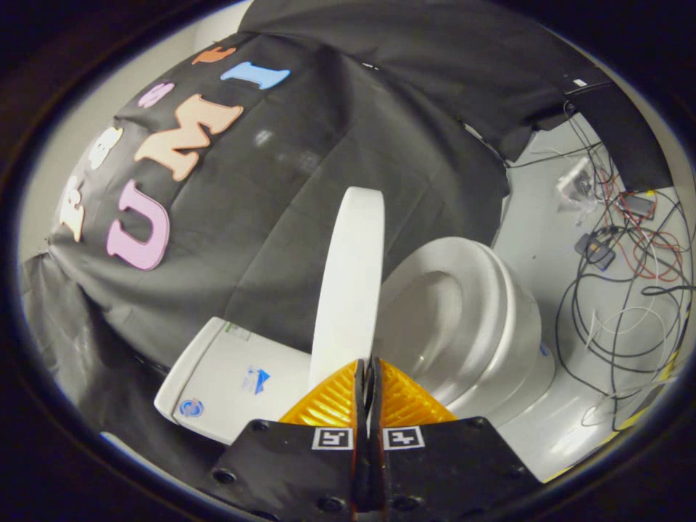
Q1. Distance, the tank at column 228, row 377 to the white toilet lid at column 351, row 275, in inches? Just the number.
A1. 14.2

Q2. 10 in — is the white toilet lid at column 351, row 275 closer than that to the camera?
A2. yes

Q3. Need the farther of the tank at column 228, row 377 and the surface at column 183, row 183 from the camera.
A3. surface at column 183, row 183

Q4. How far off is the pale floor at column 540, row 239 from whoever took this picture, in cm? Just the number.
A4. 54.3

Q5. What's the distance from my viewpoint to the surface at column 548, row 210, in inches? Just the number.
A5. 21.6

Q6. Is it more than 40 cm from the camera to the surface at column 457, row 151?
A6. yes

